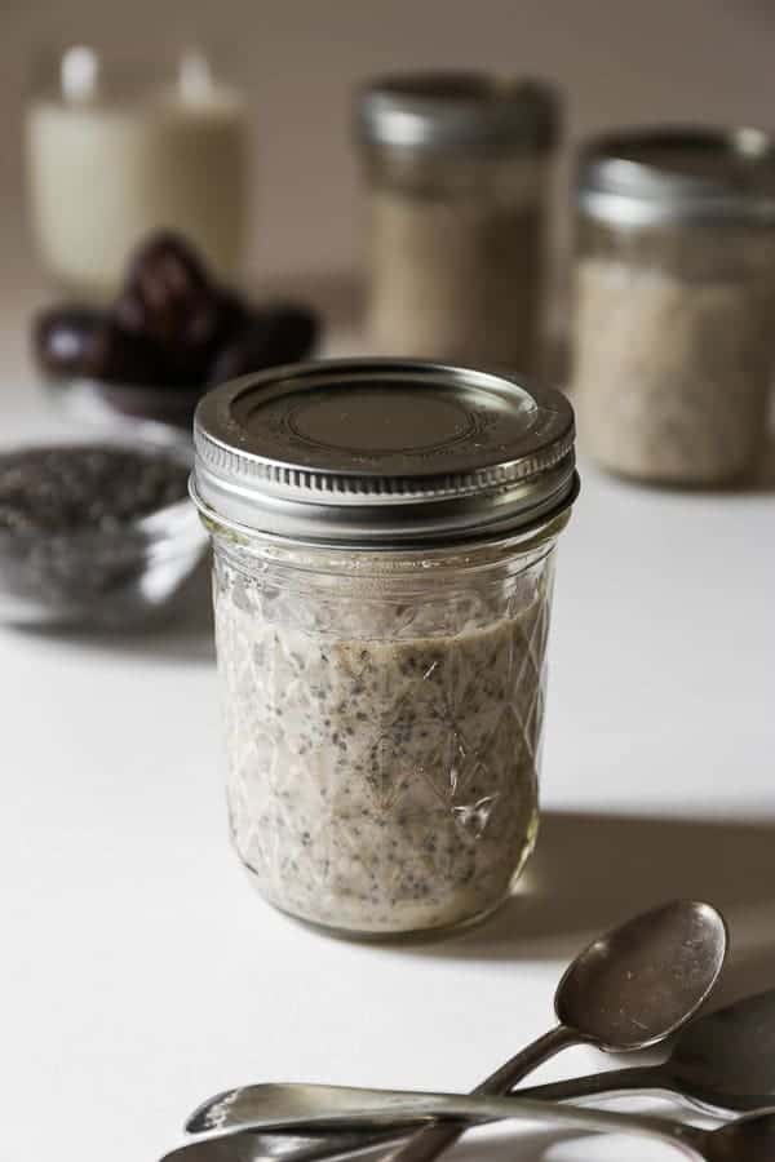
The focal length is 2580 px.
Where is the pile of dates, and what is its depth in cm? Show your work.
Pixel: (169, 335)
Edge pixels: (35, 345), (319, 324)
Size in pixels = sqrt((319 - 35)**2 + (345 - 324)**2) = 285 px
True size ~ 8.5 cm
Distance = focal length * true size / size in pixels = 2580 * 8.5 / 285 = 76.9 cm
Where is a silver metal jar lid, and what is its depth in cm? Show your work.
Pixel: (381, 452)
Edge pixels: (199, 452), (571, 456)
Size in pixels = sqrt((571 - 199)**2 + (456 - 452)**2) = 372 px
True size ~ 7.2 cm
Distance = focal length * true size / size in pixels = 2580 * 7.2 / 372 = 49.9 cm
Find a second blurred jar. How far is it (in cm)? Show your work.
Pixel: (457, 213)
Edge pixels: (452, 74), (463, 360)
Size in pixels = sqrt((463 - 452)**2 + (360 - 74)**2) = 286 px
True size ~ 8.8 cm
Distance = focal length * true size / size in pixels = 2580 * 8.8 / 286 = 79.4 cm
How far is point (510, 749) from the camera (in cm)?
51.2
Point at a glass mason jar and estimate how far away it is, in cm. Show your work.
Pixel: (382, 631)
Edge pixels: (382, 360), (382, 930)
Size in pixels = 930 - 360 = 570 px
True size ~ 11.1 cm
Distance = focal length * true size / size in pixels = 2580 * 11.1 / 570 = 50.2 cm
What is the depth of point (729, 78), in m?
1.002
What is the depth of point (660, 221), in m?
0.705
